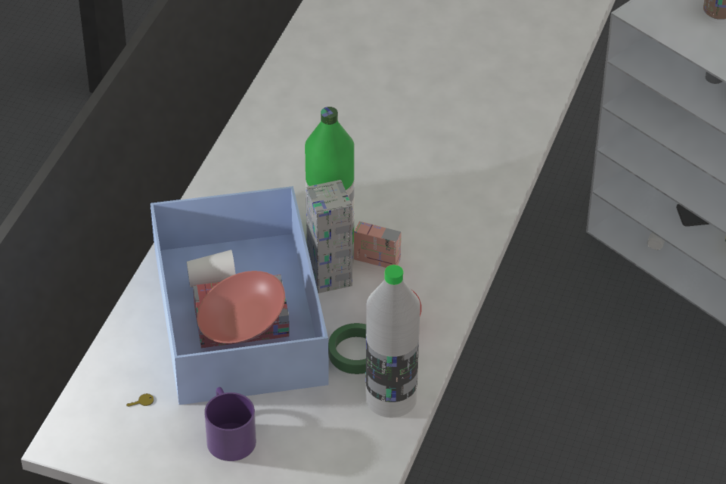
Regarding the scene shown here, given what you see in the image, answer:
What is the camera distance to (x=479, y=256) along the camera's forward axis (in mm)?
3735

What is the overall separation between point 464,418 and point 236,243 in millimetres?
1056

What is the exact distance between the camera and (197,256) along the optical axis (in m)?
3.727

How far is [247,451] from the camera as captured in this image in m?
3.391

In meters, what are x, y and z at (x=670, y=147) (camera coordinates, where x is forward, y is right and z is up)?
(4.647, 0.703, 0.215)

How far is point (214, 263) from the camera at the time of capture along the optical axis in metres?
3.601

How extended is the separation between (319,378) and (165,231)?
43.7 centimetres

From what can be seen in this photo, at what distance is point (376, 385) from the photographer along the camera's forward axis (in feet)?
11.196

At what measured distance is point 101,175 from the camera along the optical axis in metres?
3.925

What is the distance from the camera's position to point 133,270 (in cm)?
422.5

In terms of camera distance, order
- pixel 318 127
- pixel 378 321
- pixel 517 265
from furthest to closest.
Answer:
pixel 517 265, pixel 318 127, pixel 378 321

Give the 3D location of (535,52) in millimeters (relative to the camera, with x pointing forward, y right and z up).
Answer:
(4153, 352, 387)

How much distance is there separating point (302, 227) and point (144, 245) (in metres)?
0.728

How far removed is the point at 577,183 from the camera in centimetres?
516.9

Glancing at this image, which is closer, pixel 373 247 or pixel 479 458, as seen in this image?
pixel 373 247

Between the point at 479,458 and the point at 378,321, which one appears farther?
the point at 479,458

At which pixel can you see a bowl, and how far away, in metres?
[241, 307], 3.535 metres

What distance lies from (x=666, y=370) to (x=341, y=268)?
1.336 m
